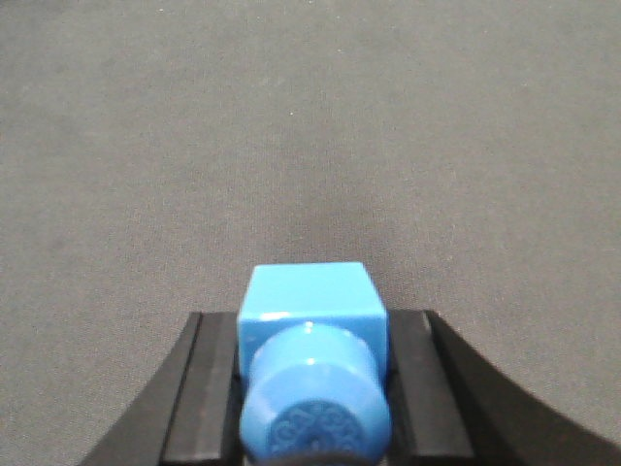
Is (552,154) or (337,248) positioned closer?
(337,248)

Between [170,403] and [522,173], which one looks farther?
[522,173]

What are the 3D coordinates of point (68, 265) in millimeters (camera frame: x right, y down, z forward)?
(-193, 39, 390)

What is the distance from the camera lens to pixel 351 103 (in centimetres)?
46.9

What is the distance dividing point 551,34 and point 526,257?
273 millimetres

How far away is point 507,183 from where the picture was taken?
41.5cm

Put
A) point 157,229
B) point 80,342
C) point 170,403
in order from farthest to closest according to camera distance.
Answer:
point 157,229, point 80,342, point 170,403

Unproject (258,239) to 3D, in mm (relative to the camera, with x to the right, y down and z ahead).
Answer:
(-42, 18, 393)

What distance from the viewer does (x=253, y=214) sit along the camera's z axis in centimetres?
40.6

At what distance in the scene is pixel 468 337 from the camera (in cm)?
34.5

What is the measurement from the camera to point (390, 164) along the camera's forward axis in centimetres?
42.8

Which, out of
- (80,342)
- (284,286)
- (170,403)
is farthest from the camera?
(80,342)

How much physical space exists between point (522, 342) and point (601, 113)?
245 millimetres

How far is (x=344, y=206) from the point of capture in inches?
15.98

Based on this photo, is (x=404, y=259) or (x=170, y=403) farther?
(x=404, y=259)

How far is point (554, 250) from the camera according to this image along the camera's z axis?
0.38 meters

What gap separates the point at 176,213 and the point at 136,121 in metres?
0.12

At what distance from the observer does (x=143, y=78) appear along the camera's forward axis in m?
0.50

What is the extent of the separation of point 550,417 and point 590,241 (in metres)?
0.36

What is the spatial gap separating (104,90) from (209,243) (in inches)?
8.69

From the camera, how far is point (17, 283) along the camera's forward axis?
1.258ft

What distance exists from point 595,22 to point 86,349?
22.75 inches

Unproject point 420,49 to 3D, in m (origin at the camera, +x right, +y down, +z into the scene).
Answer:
(0.115, -0.174, 0.504)
